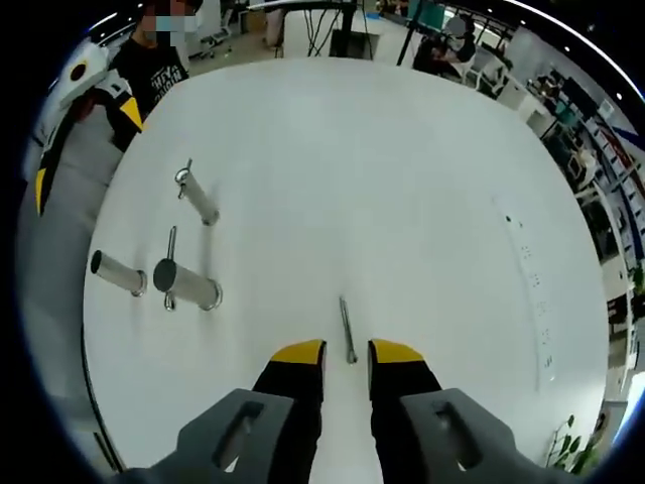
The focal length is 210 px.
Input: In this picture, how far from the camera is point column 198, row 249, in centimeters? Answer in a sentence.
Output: The distance from the camera to point column 198, row 249 is 16.3 cm.
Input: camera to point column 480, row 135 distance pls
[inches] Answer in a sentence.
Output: The distance between the lens and point column 480, row 135 is 12.1 in.
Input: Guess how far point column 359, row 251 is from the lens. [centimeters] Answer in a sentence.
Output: Measured from the camera, point column 359, row 251 is 18.0 cm away.
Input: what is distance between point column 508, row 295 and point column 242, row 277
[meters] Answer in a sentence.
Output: Point column 508, row 295 and point column 242, row 277 are 0.275 m apart.
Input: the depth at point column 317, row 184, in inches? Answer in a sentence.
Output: In camera coordinates, point column 317, row 184 has a depth of 8.0 in.
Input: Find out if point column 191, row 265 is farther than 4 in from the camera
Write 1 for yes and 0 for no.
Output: 1
